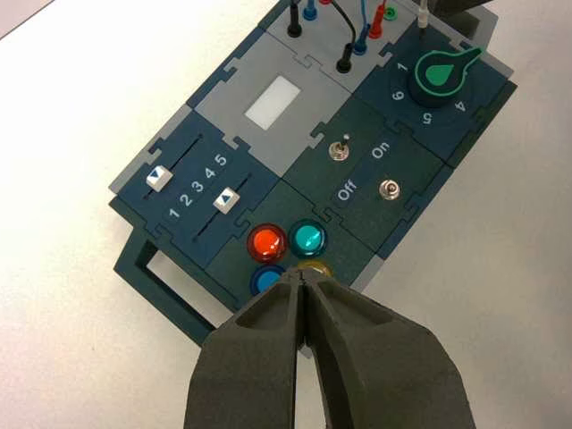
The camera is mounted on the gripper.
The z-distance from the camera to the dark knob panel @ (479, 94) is 342 millimeters.
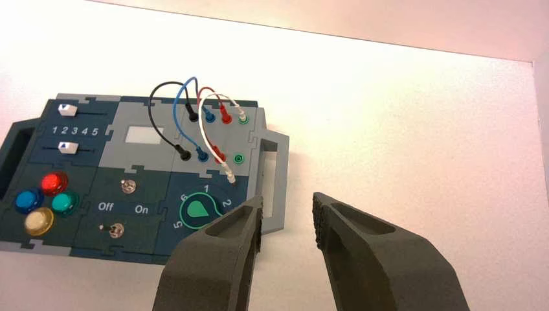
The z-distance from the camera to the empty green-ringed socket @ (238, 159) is 348 millimeters.
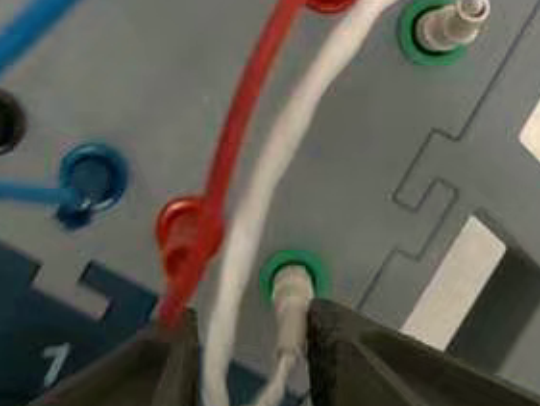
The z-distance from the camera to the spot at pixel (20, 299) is 167 millimeters.
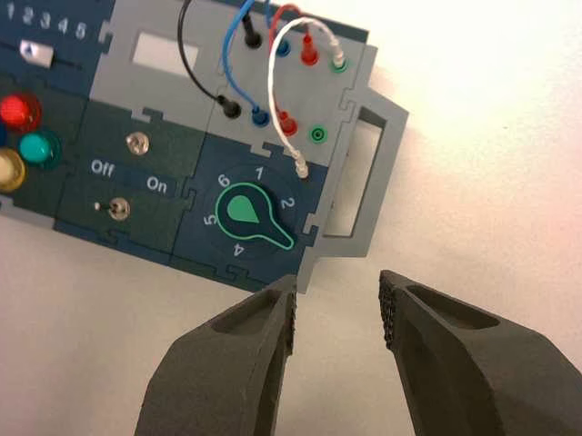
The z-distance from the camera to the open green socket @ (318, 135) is 295 millimeters.
